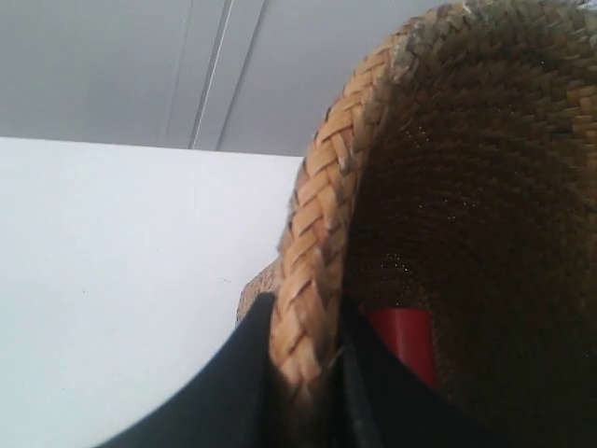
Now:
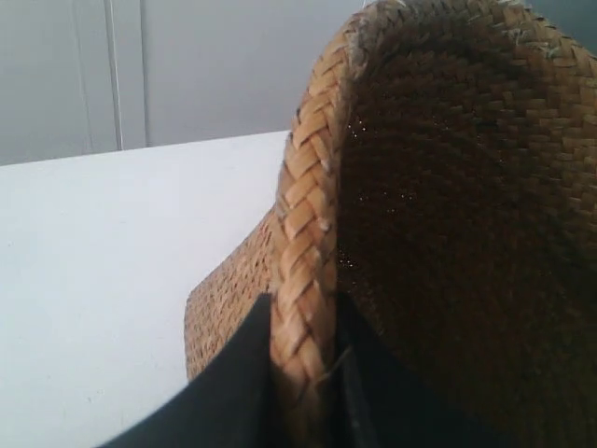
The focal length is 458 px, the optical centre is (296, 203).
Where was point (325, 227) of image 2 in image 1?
moved
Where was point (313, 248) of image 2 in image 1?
moved
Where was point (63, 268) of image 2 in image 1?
[146, 340]
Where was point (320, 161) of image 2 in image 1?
moved
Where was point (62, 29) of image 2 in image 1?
out of view
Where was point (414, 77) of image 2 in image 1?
moved
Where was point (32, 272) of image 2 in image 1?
[106, 339]
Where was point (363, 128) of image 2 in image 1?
moved
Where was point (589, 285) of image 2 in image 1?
out of view
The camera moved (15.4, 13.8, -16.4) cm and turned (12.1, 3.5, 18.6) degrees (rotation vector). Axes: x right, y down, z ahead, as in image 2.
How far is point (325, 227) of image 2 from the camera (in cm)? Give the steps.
In image 1: it moved, so can't triangulate
Depth ≈ 9.7 cm
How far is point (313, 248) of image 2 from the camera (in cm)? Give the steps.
In image 1: it moved, so can't triangulate
Depth ≈ 9.4 cm
